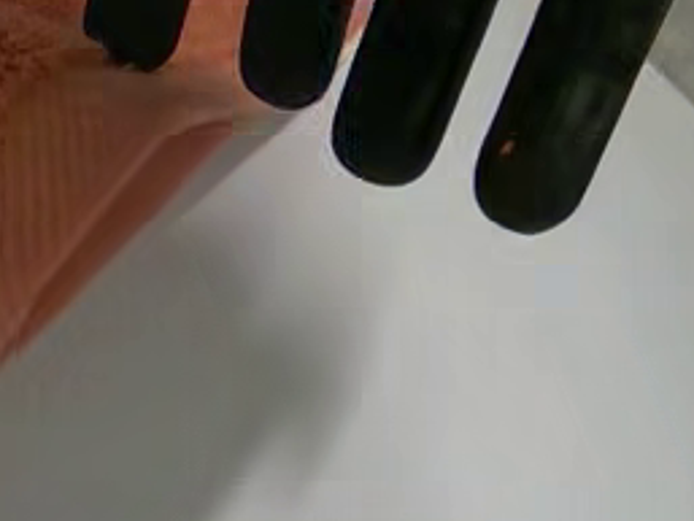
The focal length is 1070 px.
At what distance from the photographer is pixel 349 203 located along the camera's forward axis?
0.826ft

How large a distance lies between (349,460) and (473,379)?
5.5cm

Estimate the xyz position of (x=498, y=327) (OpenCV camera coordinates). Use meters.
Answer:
(0.036, 0.016, 0.268)

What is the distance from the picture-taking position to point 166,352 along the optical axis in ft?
0.586

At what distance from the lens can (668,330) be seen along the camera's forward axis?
13.85 inches

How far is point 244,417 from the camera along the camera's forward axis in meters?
0.184

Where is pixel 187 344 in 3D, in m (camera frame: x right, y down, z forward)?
(-0.028, 0.015, 0.184)

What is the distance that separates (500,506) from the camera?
0.225m

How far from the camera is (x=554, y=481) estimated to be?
244 millimetres

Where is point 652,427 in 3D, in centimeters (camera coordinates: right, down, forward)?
(8.0, 4.4, 29.8)

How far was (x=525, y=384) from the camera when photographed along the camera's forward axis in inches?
10.27

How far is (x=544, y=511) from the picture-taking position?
0.774ft

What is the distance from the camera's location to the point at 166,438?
0.551ft

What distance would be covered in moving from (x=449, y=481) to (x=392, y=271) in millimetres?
53
